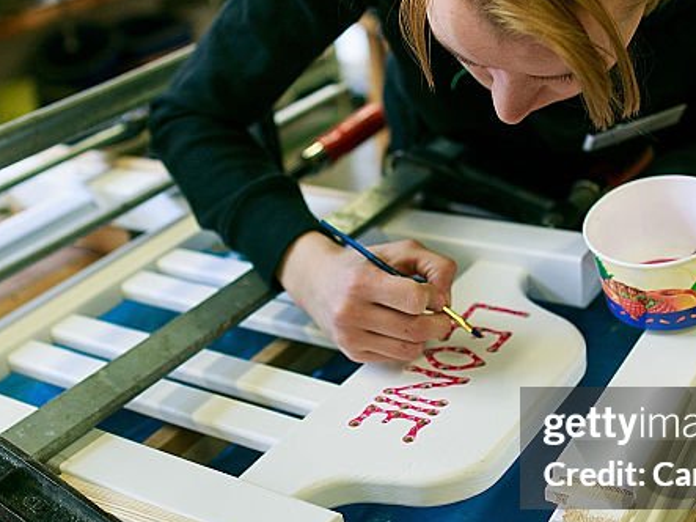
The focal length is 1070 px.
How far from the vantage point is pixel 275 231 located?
97cm

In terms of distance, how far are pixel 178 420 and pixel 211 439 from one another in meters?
0.07

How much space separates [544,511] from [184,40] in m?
2.69

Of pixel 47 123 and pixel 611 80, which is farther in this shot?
pixel 47 123

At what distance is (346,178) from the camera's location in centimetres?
229

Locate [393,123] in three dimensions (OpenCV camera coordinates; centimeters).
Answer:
(5, -16, 128)

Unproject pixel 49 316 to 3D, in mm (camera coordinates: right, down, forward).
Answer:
(-288, 54, 1031)

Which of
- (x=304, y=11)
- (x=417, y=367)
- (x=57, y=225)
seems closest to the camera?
(x=417, y=367)

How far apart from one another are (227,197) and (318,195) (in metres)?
0.24

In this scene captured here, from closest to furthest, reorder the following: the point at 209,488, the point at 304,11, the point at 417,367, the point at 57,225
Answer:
the point at 209,488
the point at 417,367
the point at 304,11
the point at 57,225

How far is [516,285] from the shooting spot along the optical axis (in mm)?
970

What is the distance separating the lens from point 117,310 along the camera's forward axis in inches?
43.3

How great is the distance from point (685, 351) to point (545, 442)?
0.44 feet

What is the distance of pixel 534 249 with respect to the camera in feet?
3.29

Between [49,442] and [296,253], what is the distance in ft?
0.92

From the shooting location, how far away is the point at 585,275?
98 cm

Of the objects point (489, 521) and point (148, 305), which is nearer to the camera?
point (489, 521)

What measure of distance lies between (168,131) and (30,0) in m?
1.80

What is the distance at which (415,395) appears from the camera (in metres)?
0.82

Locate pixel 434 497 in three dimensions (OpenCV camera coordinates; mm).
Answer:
(60, 165, 741)

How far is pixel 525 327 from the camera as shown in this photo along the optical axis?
2.94ft

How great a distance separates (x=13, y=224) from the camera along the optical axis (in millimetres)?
1226
